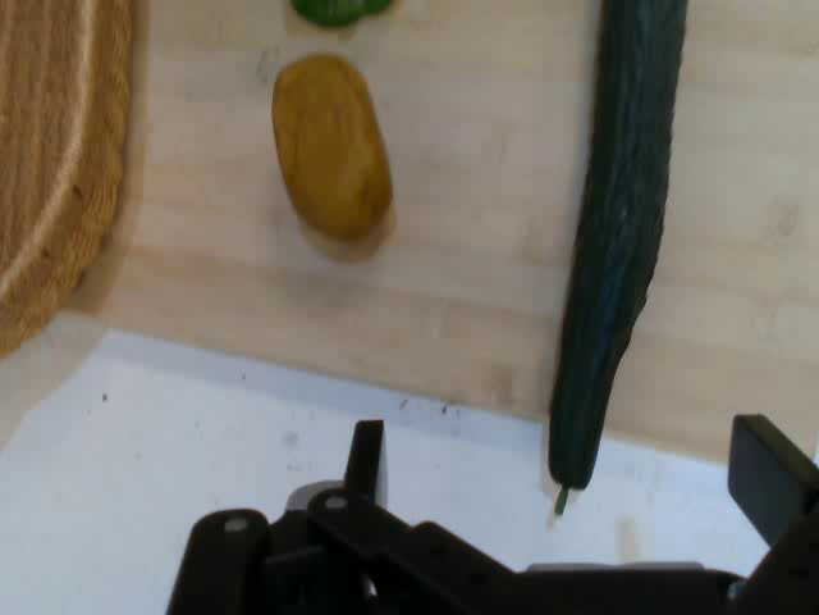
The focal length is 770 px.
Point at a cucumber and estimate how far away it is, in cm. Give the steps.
Location: (641, 31)
Endpoints: (575, 250), (656, 261)
Span in the image = sqrt((656 - 575)**2 + (261 - 250)**2) = 82 px
Real span ~ 3.6 cm
Distance = focal length * real span / span in the image = 770 * 3.6 / 82 = 33.8 cm
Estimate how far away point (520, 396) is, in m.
0.375
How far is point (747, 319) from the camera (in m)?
0.358
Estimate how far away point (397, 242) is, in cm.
41.1
